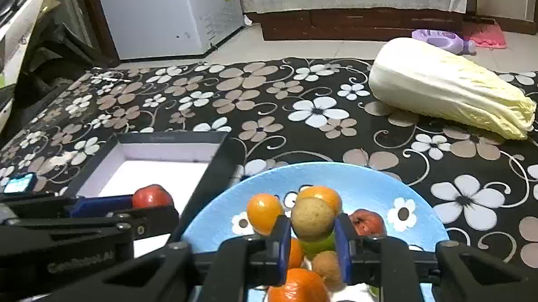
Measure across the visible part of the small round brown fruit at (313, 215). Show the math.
Real size ~ 1.9 cm
Opposite edges: (313, 197), (313, 241)
Size in the image = 241 - 197 = 44 px
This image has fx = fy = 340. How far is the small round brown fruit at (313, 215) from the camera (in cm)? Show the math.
Depth = focal length * real size / size in the image = 340 * 1.9 / 44 = 14.7 cm
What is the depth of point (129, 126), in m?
0.48
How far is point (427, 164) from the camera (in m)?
0.33
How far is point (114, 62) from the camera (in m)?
2.12
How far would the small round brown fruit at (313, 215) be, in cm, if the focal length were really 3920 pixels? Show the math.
Depth = focal length * real size / size in the image = 3920 * 1.9 / 44 = 169.3 cm
